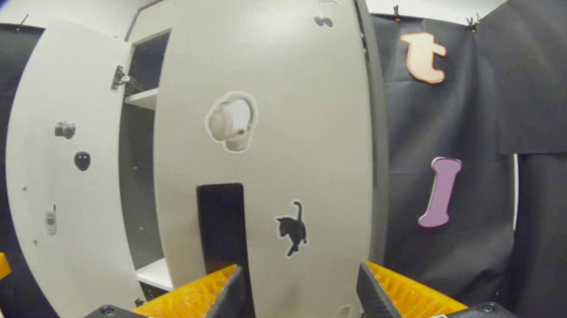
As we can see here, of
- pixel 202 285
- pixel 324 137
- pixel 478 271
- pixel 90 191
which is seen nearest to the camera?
pixel 202 285

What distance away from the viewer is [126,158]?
1.432 feet

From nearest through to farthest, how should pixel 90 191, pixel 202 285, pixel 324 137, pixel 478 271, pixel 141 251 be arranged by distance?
pixel 202 285
pixel 324 137
pixel 90 191
pixel 141 251
pixel 478 271

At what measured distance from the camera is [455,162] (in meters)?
0.724

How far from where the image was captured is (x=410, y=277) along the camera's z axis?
29.29 inches

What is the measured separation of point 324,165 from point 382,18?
0.975 metres

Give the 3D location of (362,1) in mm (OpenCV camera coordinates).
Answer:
(126, -304, 307)

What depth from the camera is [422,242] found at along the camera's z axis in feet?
2.432

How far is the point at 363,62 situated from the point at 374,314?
12.83 inches

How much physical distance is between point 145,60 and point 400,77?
0.837 meters

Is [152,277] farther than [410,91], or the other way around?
[410,91]

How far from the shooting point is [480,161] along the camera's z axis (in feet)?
2.260

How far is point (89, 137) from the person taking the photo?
33.5cm

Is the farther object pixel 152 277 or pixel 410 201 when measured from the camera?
pixel 410 201

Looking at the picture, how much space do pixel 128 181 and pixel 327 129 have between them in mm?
432

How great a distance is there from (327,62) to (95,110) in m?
0.415

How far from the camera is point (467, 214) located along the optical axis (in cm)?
69.4

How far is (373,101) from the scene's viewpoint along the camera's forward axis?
0.964ft

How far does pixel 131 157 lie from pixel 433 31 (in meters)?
1.184

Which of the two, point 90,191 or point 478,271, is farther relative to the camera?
point 478,271

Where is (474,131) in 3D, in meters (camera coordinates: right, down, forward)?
(0.722, -0.136, 0.702)

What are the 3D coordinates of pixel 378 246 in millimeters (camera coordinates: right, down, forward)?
(128, 133, 289)

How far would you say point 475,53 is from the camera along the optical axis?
0.699 meters
